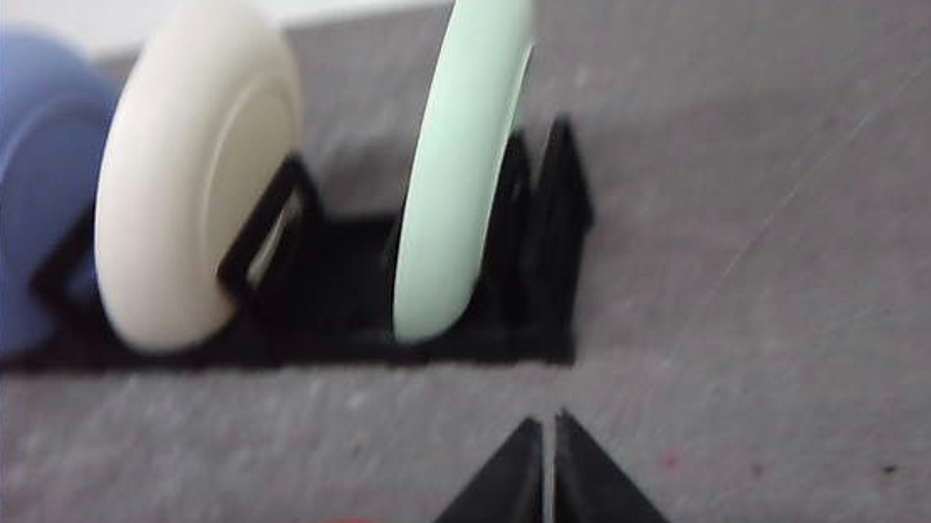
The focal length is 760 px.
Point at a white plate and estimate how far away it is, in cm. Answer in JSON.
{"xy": [205, 128], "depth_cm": 34.4}
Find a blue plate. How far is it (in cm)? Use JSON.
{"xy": [56, 103], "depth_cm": 41.2}
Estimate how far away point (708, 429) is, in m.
0.349
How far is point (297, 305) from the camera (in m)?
0.464
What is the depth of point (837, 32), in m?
0.552
